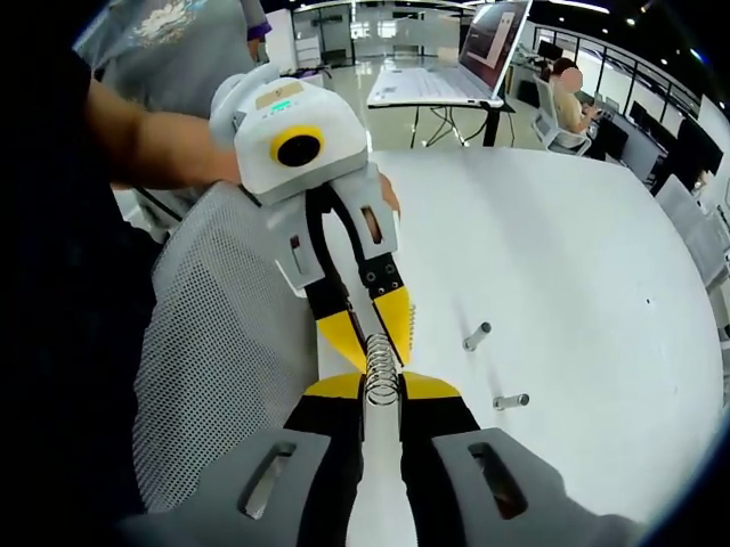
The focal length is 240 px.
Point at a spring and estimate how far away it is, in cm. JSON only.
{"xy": [381, 378], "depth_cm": 11.0}
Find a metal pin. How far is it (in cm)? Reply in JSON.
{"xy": [472, 341], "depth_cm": 22.4}
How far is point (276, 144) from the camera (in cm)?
9.5
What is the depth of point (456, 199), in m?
0.390
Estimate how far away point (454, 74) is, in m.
0.446
